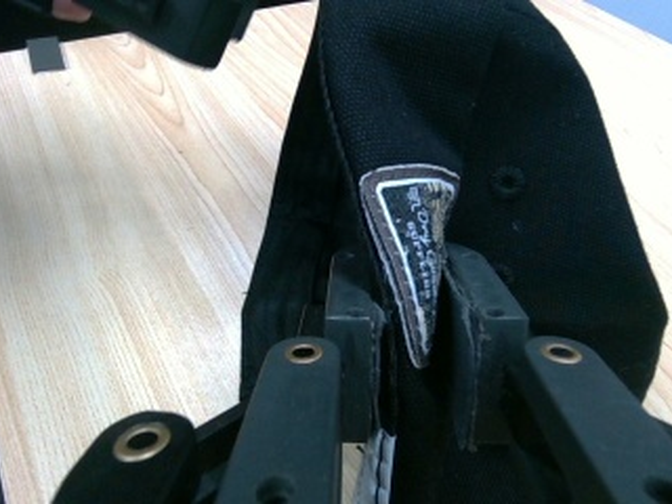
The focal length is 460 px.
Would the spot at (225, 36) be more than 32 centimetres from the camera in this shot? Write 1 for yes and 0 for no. 0
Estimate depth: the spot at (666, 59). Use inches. Approximately 16.3 inches.
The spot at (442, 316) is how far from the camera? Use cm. It's roughly 9.1 centimetres from the lens.
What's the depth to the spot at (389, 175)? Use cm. The spot at (389, 175) sits about 9.3 centimetres away.
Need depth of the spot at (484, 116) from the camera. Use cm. The camera is 10.4 centimetres from the spot at (484, 116).
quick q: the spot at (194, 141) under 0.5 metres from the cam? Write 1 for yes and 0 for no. 1
